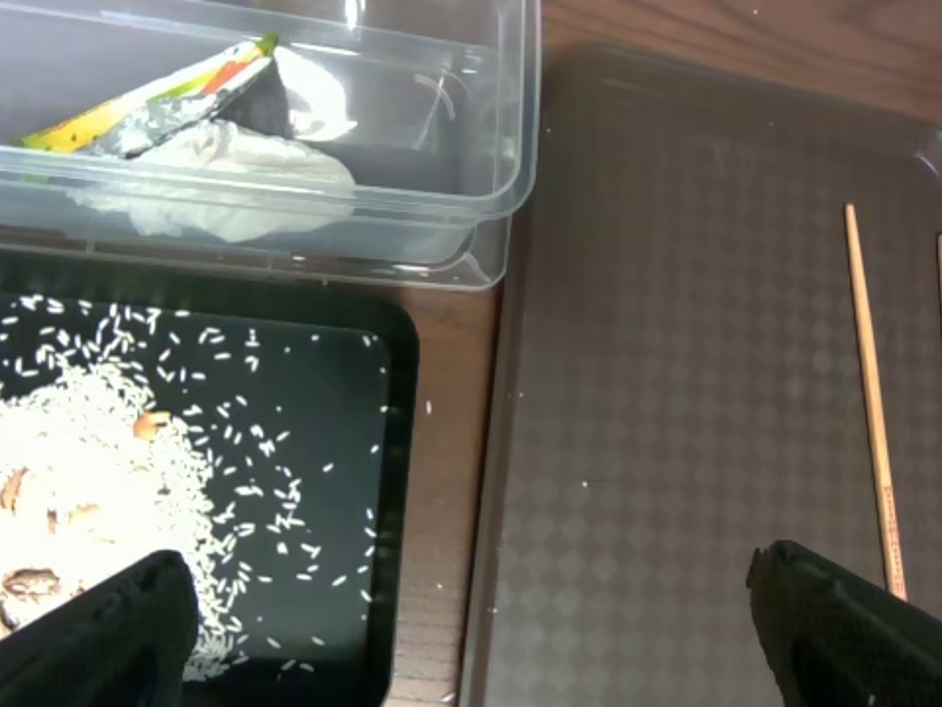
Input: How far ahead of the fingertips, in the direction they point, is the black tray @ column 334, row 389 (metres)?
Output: 0.203
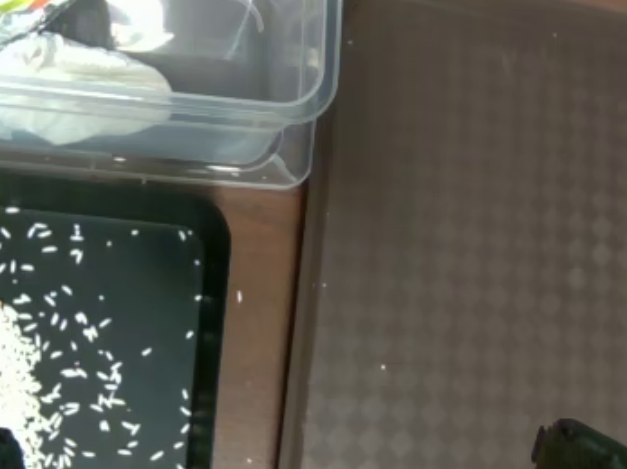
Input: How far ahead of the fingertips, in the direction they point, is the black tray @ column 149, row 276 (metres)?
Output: 0.204
